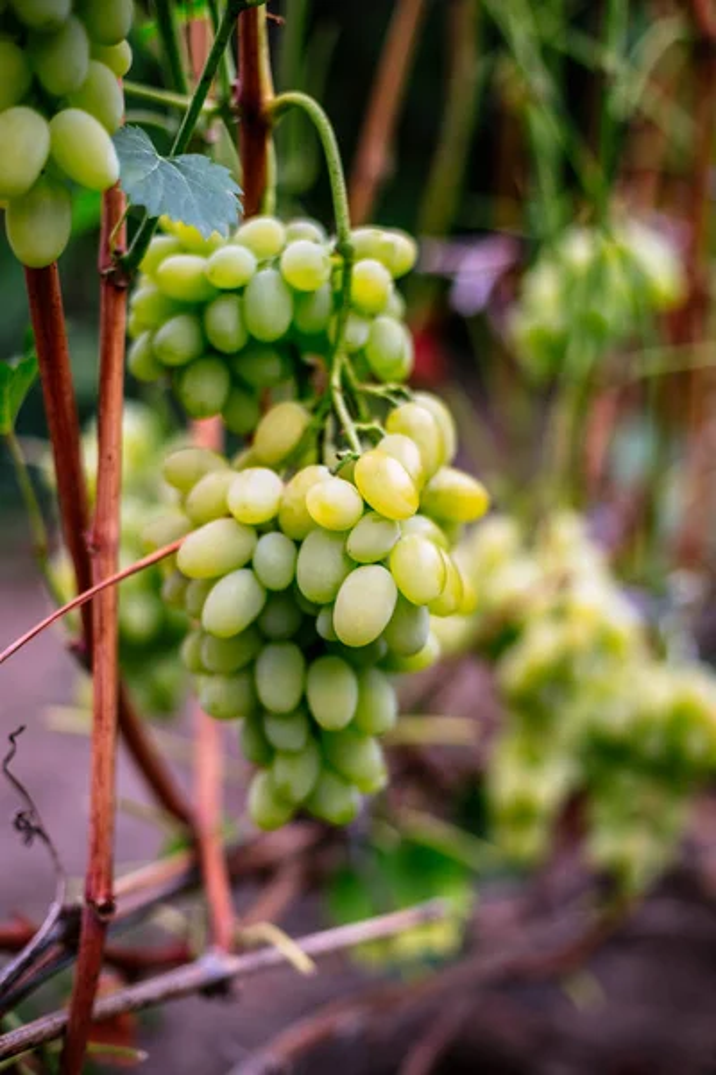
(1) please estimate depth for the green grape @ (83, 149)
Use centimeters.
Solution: 40.7 centimeters
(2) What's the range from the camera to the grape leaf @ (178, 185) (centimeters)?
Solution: 44.5 centimeters
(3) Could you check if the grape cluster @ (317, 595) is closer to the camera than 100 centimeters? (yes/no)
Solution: yes
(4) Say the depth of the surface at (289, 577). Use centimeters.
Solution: 47.2 centimeters
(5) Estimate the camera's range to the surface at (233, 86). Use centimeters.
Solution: 52.2 centimeters
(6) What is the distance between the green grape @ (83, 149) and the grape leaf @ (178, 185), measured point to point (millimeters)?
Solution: 43 millimeters
